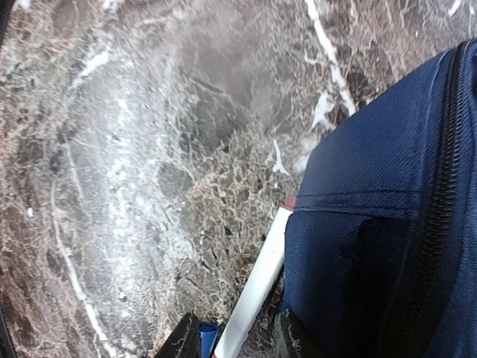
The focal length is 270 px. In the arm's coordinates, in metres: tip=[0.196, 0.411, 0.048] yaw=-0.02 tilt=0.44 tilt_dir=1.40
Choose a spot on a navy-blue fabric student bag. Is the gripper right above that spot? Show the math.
Navy-blue fabric student bag: pixel (391, 232)
Spot straight below the gripper: (234, 291)
Error right in the picture: about 0.039 m
Error up in the picture: about 0.041 m
Picture right, in the arm's axes = (cos(yaw), sin(yaw)) = (cos(-0.02), sin(-0.02)) = (1.000, -0.020)
Picture up, in the arm's axes = (-sin(yaw), cos(yaw)) = (0.020, 1.000)
Move = error right * picture right + error up * picture up = 0.039 * (1.000, -0.020) + 0.041 * (0.020, 1.000) = (0.040, 0.040) m
New position = tip + move = (0.196, 0.411) + (0.040, 0.040) = (0.236, 0.451) m
Distance to move = sqrt(0.040^2 + 0.040^2) = 0.057 m
Lined up (within 0.02 m)? 0.057 >= 0.02, so no
